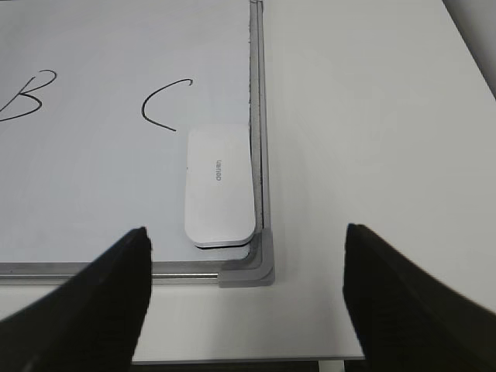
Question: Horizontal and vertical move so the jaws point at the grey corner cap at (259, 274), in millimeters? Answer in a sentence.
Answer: The sideways and vertical offset from the gripper's axis to the grey corner cap at (259, 274) is 13 mm to the right and 138 mm down.

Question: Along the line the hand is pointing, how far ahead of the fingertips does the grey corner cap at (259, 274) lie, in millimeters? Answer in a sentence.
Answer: Counting only the direction the gripper points, the grey corner cap at (259, 274) is ahead of the jaw tips by 155 mm.

